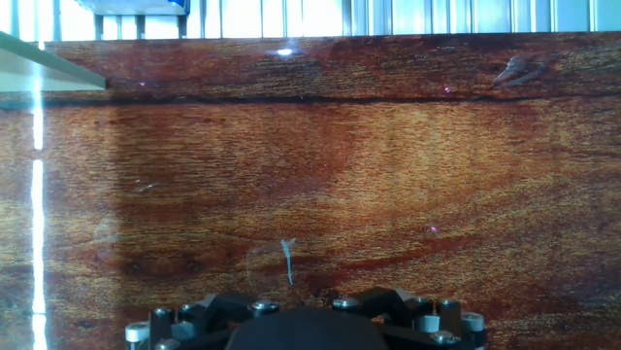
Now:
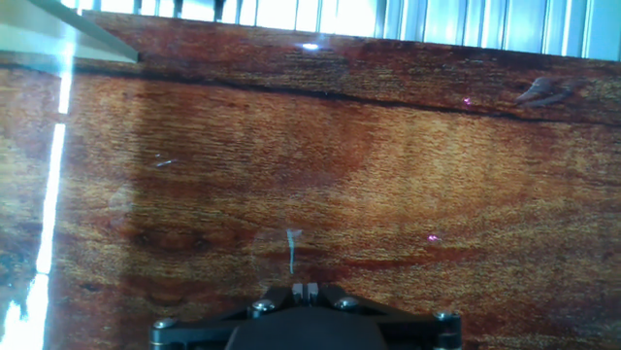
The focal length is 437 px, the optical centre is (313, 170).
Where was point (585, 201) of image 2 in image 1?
[573, 174]
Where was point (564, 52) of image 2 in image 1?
[533, 29]
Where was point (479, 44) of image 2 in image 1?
[449, 30]
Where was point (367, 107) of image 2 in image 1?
[345, 106]
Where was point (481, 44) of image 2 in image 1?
[451, 30]
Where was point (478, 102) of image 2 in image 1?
[455, 88]
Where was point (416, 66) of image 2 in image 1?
[389, 60]
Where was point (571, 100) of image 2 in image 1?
[546, 75]
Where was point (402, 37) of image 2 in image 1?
[371, 32]
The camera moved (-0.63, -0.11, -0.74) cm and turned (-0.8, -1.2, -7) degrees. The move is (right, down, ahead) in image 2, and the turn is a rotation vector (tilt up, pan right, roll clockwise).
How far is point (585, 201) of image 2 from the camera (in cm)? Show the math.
Same point in image 1: (573, 174)
Lens distortion: small
Corrected for the turn = (573, 174) rotated by (0.8, 1.2, 7) degrees = (583, 201)
Parallax in x = 583 - 585 = -2 px, too small to triangulate
Depth by eye ≈ 44.8 cm
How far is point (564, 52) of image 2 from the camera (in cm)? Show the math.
Same point in image 1: (533, 29)
Lens distortion: small
Corrected for the turn = (533, 29) rotated by (0.8, 1.2, 7) degrees = (562, 50)
Parallax in x = 562 - 564 = -2 px, too small to triangulate
Depth by eye ≈ 43.7 cm
